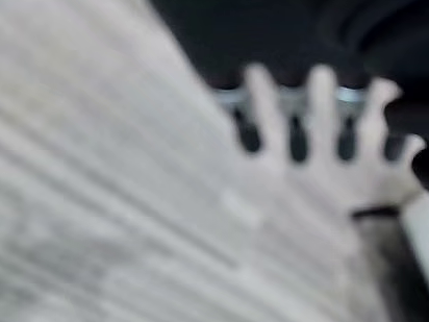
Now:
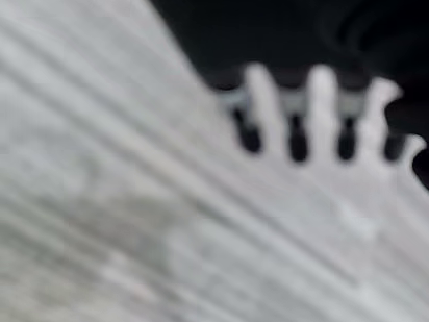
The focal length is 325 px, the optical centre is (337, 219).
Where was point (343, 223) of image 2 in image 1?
[224, 210]
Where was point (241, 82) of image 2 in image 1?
on the gripper
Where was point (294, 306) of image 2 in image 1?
[161, 285]
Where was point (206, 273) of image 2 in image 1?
[60, 250]
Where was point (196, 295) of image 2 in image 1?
[46, 270]
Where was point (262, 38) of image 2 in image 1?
on the gripper
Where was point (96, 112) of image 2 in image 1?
out of view
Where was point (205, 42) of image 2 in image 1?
on the gripper
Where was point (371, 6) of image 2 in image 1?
on the gripper
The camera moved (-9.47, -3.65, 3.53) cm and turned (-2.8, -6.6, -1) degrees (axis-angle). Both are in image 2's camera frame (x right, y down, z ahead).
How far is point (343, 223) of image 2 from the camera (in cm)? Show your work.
Match in image 1: (224, 210)
Lens distortion: small
With the camera's turn undone = (224, 210) rotated by (2.8, 6.6, 1) degrees = (265, 193)
Parallax in x = 265 - 343 = -78 px
Pixels from centre = 265 - 337 = -72 px
Depth = (focal length * move right - pixels from centre * move ahead) / parallax = (325 * (-9.47) - (-72) * 3.53) / (-78) = (-3077.75 - (-254.16)) / (-78) = -2823.59 / (-78) = 36.2 cm
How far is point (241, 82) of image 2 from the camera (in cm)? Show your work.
Match in image 1: it moves with the camera, so can't triangulate
Depth ~ 12.4 cm
